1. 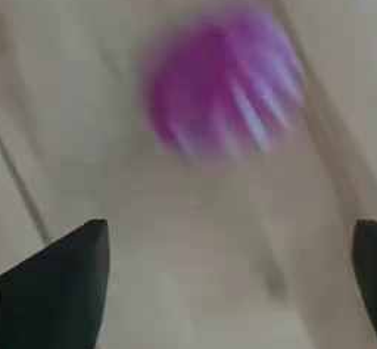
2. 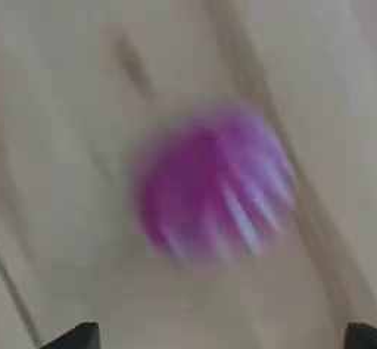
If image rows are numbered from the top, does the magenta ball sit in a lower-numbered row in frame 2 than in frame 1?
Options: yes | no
no
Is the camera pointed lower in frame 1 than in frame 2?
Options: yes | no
yes
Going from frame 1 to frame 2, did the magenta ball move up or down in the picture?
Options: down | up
down
